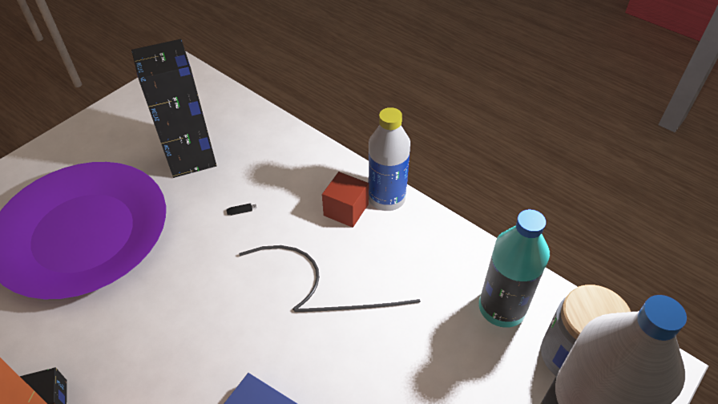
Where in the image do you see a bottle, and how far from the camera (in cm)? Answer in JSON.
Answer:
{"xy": [389, 162], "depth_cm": 84.1}

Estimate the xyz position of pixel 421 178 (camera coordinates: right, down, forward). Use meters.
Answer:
(0.201, -0.077, 1.987)

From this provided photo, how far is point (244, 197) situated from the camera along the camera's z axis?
0.942 metres

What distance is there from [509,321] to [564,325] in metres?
0.101

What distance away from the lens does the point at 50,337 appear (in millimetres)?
791

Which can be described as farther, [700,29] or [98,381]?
[700,29]

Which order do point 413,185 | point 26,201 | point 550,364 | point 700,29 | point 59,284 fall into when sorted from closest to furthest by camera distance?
point 550,364 → point 59,284 → point 26,201 → point 413,185 → point 700,29

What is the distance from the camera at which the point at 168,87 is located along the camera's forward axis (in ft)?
2.770

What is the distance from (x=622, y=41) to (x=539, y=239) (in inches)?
81.99

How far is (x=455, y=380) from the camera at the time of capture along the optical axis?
0.750 metres

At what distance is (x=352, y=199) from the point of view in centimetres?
87.2

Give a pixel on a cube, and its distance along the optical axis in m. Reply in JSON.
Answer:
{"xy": [345, 199], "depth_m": 0.872}

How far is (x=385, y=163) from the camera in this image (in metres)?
0.844

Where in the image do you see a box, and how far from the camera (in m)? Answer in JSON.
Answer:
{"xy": [175, 106], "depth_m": 0.870}

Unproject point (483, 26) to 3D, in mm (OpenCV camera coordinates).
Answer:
(514, -722, 2528)

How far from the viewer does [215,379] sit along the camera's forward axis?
29.63 inches

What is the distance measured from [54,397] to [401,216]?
506 millimetres

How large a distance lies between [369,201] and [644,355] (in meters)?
0.520

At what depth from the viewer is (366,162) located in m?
0.988

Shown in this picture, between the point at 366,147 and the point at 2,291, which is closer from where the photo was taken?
the point at 2,291
